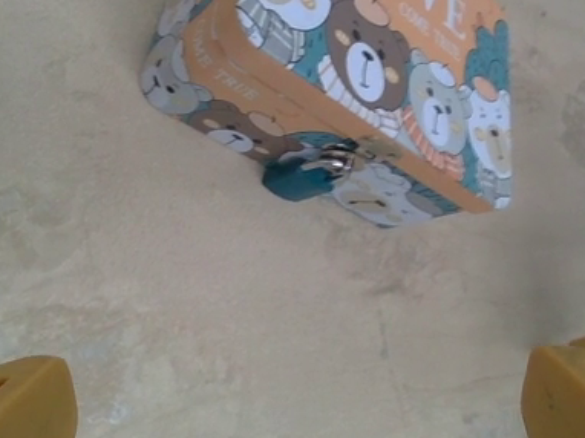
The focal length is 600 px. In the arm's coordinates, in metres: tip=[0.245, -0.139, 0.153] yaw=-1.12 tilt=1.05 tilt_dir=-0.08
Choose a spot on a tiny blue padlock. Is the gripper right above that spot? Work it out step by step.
Tiny blue padlock: at (303, 175)
Spot straight below the gripper: (3, 386)
Offset right in the picture ≈ 0.107 m
Offset up in the picture ≈ 0.094 m
Picture right, in the arm's axes = (cos(yaw), sin(yaw)) = (cos(-1.12), sin(-1.12)) = (0.436, -0.900)
Picture up, in the arm's axes = (-sin(yaw), cos(yaw)) = (0.900, 0.436)
Move = offset right * picture right + offset up * picture up = 0.107 * (0.436, -0.900) + 0.094 * (0.900, 0.436) = (0.131, -0.055) m
Target = tip + move = (0.245, -0.139) + (0.131, -0.055) = (0.376, -0.194) m
Length of the move = sqrt(0.131^2 + (-0.055)^2) = 0.142 m
Lined up (within 0.02 m)? 0.142 >= 0.02, so no
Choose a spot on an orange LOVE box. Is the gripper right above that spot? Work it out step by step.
Orange LOVE box: at (340, 9)
Spot straight below the gripper: (3, 386)
Offset right in the picture ≈ 0.080 m
Offset up in the picture ≈ 0.144 m
Picture right, in the arm's axes = (cos(yaw), sin(yaw)) = (cos(-1.12), sin(-1.12)) = (0.436, -0.900)
Picture up, in the arm's axes = (-sin(yaw), cos(yaw)) = (0.900, 0.436)
Move = offset right * picture right + offset up * picture up = 0.080 * (0.436, -0.900) + 0.144 * (0.900, 0.436) = (0.164, -0.009) m
Target = tip + move = (0.245, -0.139) + (0.164, -0.009) = (0.409, -0.148) m
Length of the move = sqrt(0.164^2 + (-0.009)^2) = 0.164 m
Lined up (within 0.02 m)? 0.164 >= 0.02, so no
